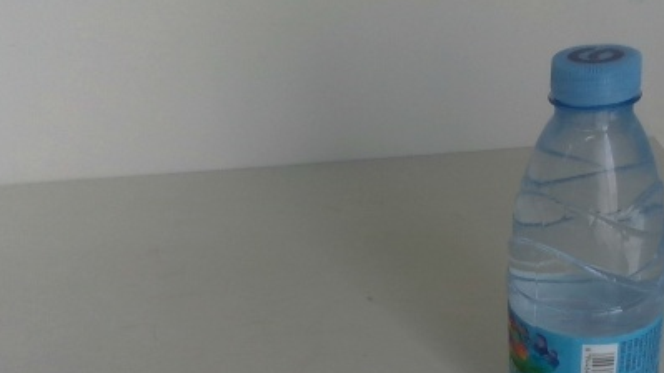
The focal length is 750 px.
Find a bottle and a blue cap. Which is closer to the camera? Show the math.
Bottle: pixel (589, 240), depth ≈ 29.3 cm
Blue cap: pixel (596, 70), depth ≈ 26.3 cm
Compare the depths: 26.3 < 29.3
Closer: blue cap
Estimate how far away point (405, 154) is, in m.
0.64
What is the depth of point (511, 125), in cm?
62.3
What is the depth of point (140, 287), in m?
0.48
